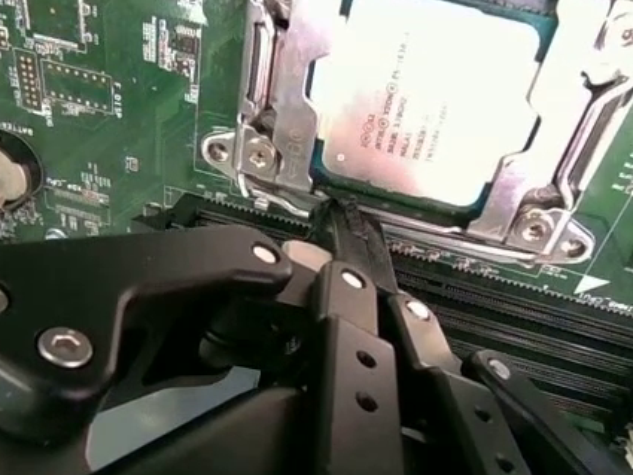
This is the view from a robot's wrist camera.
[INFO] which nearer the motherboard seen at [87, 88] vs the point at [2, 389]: point at [2, 389]
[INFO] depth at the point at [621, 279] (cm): 15.3
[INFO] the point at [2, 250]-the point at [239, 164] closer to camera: point at [2, 250]
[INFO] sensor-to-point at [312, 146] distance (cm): 14.4
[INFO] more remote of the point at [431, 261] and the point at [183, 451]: point at [431, 261]
